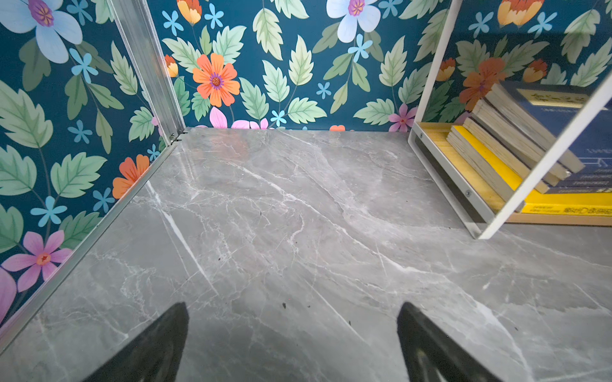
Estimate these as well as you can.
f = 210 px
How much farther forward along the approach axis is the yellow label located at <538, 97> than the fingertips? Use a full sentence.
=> The yellow label located at <538, 97> lies ahead of the gripper tips, along the gripper axis, by 7.6 inches.
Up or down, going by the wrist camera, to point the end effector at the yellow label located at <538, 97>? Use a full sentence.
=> Pointing the TCP at the yellow label located at <538, 97> means moving it in the image up.
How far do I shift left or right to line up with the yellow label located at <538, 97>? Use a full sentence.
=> To line the gripper up with the yellow label located at <538, 97>, it needs to move 10.9 inches to the right.
